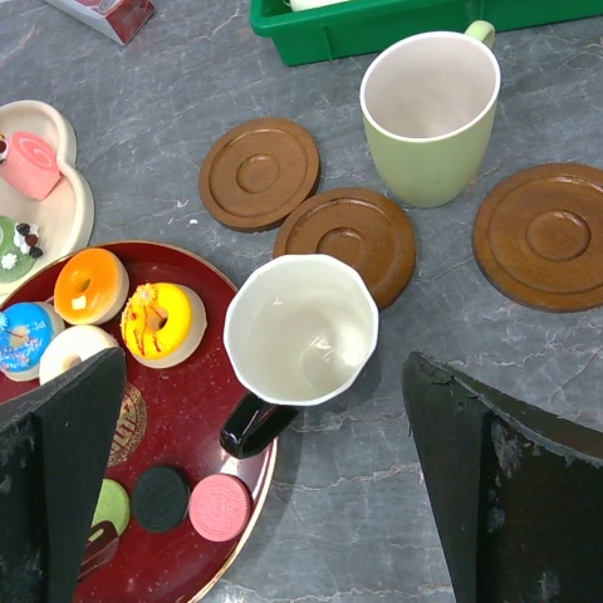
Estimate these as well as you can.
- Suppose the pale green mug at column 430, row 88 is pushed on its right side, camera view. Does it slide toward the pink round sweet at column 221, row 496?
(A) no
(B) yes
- B
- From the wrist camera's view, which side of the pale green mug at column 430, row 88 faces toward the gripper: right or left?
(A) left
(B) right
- A
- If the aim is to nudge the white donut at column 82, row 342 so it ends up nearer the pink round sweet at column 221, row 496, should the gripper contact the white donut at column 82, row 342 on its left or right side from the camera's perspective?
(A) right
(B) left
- B
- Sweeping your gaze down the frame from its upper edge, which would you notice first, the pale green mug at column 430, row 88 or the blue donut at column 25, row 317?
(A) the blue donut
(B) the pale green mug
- B
